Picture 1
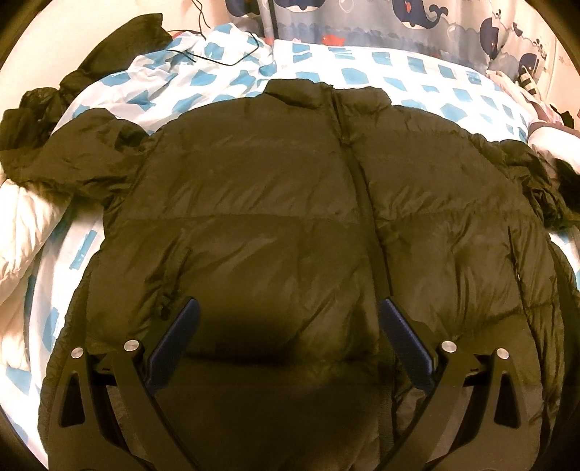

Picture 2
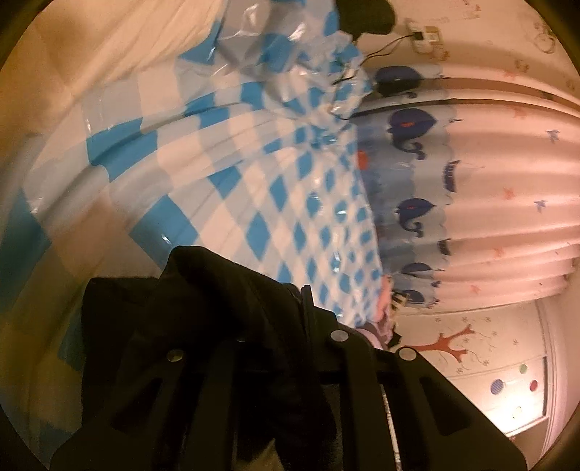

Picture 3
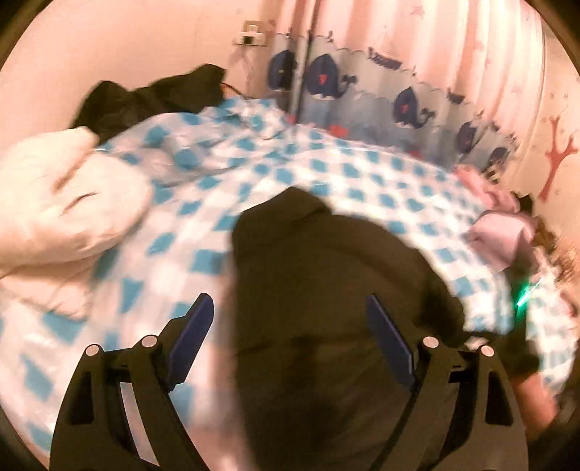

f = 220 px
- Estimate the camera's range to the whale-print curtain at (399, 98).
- 33.8 inches
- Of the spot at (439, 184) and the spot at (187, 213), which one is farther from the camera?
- the spot at (439, 184)
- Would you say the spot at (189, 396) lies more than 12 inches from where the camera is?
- no
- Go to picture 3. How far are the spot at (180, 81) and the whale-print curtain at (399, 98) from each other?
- 38.9 inches
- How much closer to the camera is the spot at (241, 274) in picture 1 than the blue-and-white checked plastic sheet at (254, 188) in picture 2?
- 6.7 inches
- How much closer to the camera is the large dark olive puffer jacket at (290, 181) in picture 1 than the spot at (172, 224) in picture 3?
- 7.6 inches
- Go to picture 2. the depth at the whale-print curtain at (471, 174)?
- 29.0 inches
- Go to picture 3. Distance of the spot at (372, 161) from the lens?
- 31.3 inches
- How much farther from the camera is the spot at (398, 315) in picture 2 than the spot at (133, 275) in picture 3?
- 61.4 inches
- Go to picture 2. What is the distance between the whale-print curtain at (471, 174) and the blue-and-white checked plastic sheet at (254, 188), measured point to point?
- 40.1 inches
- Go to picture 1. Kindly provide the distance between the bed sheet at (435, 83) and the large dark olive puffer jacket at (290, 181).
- 22.8 inches
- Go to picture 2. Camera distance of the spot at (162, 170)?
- 6.2 inches
